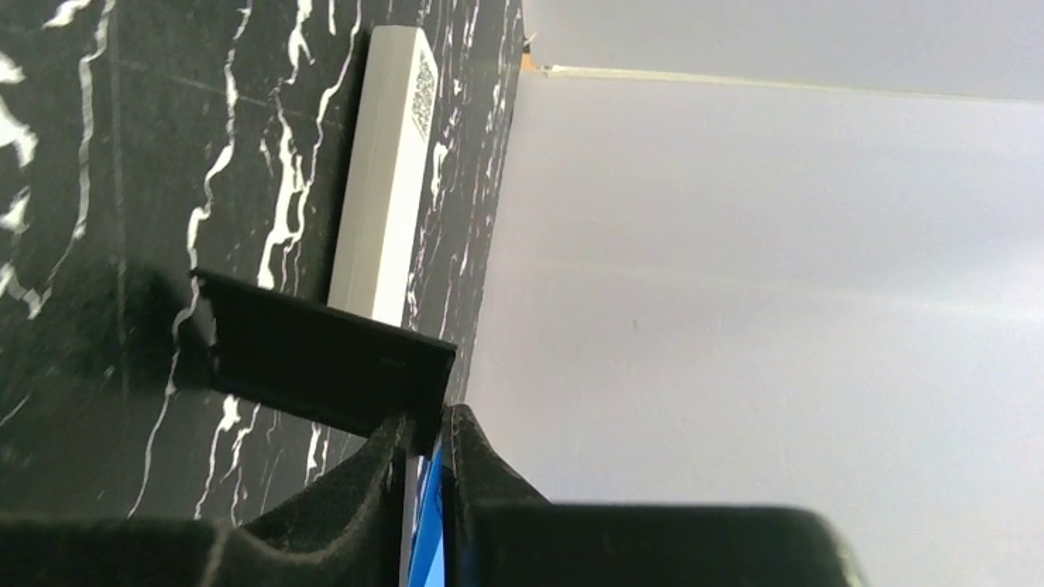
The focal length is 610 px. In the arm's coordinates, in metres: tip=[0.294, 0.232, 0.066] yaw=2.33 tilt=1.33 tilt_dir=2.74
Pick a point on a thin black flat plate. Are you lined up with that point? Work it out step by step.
Thin black flat plate: pixel (325, 360)
Going straight down, the gripper lands at: (295, 398)
Error right in the picture ≈ -0.004 m
Error up in the picture ≈ 0.015 m
Picture right, in the arm's axes = (cos(yaw), sin(yaw)) = (cos(2.33), sin(2.33)) = (-0.688, 0.725)
Picture up, in the arm's axes = (-sin(yaw), cos(yaw)) = (-0.725, -0.688)
Move = error right × picture right + error up × picture up = -0.004 × (-0.688, 0.725) + 0.015 × (-0.725, -0.688) = (-0.008, -0.013) m
Goal = tip + move = (0.294, 0.232) + (-0.008, -0.013) = (0.286, 0.219) m
Distance to move = √((-0.008)² + (-0.013)²) = 0.015 m
Lined up (within 0.02 m)? 0.015 < 0.02, so yes
